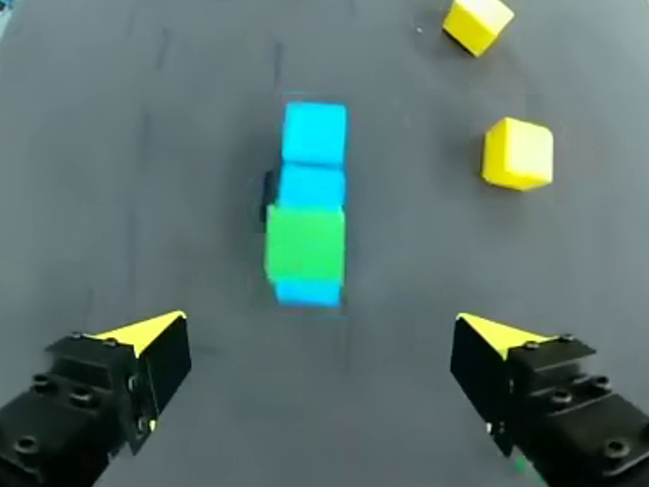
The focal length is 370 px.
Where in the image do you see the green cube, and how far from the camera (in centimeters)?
(307, 242), 14.7 centimeters

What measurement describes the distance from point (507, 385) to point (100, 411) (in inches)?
3.42

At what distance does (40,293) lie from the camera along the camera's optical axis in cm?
20.4

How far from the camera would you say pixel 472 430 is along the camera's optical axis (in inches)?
7.84

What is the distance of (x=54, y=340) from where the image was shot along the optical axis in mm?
203

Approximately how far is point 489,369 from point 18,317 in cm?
29.9

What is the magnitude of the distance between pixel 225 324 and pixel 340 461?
11.2cm

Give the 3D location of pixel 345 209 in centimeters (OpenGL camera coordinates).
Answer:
(1.2, 1.9, -20.5)

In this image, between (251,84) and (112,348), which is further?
(251,84)

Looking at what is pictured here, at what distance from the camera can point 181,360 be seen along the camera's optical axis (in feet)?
0.332

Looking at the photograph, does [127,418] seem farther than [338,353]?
No

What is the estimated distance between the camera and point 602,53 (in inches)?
8.17

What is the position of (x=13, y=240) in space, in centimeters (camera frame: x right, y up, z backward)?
(-23.7, -1.0, -20.6)

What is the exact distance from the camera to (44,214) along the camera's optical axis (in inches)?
8.13

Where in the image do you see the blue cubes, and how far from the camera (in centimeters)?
(314, 150), 17.6 centimeters

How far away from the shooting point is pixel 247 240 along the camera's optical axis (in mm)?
205

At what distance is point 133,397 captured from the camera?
0.071 m

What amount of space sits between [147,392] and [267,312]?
0.127 meters

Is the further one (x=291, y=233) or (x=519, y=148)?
(x=519, y=148)
